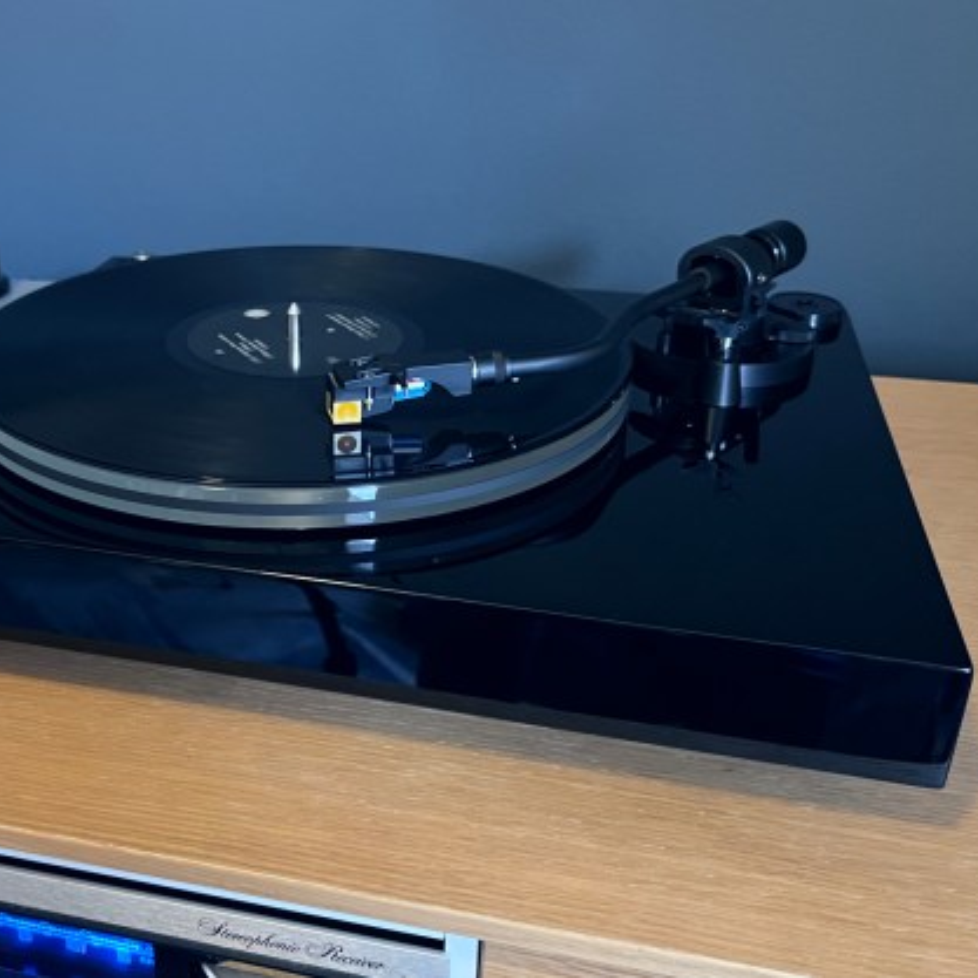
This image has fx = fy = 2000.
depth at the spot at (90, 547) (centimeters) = 77.7
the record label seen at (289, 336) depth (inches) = 35.0
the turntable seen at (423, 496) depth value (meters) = 0.782
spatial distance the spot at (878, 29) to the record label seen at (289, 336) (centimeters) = 38.9
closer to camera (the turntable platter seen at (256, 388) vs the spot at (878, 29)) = turntable platter seen at (256, 388)
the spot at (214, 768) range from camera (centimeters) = 77.9
